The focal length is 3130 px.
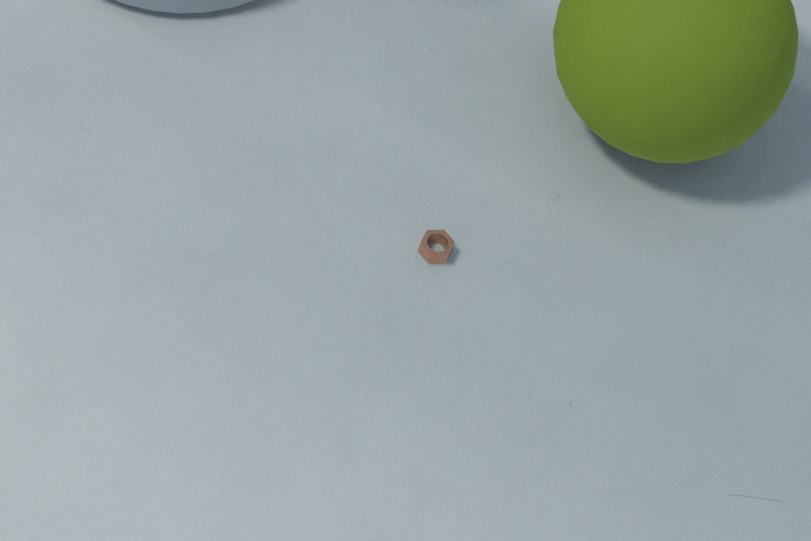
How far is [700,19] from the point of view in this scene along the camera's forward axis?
3.146ft

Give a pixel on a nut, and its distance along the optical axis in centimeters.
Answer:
(438, 239), 97.9 centimeters

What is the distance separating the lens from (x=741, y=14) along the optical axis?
3.160 ft

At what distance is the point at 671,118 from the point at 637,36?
28 millimetres

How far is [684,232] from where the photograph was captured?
999mm

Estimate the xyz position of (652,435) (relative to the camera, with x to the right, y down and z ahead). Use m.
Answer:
(0.075, 0.050, 0.954)

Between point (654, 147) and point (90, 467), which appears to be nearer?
point (90, 467)

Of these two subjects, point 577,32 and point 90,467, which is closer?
point 90,467

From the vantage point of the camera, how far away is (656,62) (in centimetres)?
95.9

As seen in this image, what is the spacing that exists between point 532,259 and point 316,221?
0.226 feet

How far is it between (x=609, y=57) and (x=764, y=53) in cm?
4.8

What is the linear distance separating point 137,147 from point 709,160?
7.33 inches

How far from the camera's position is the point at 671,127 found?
96.9 cm

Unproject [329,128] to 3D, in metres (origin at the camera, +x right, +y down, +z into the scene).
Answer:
(-0.024, -0.045, 0.998)

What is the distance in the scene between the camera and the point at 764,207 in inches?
39.77

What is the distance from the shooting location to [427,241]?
97.4 cm

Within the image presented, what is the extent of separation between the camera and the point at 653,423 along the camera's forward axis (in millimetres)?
957
